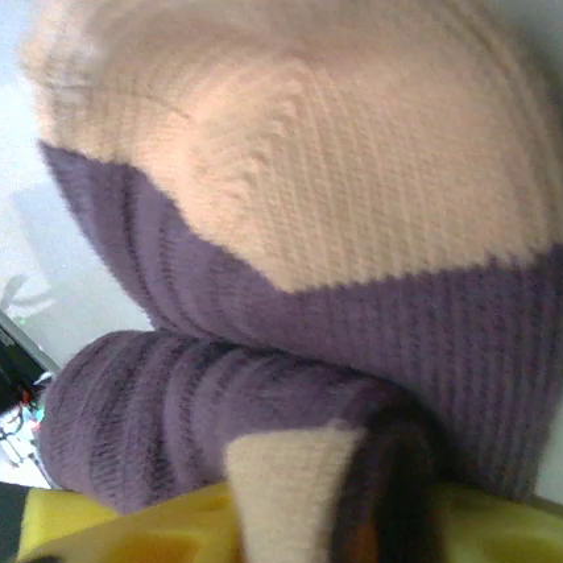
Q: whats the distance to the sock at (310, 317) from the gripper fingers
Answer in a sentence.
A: The gap between the jaw tips and the sock at (310, 317) is about 43 mm.
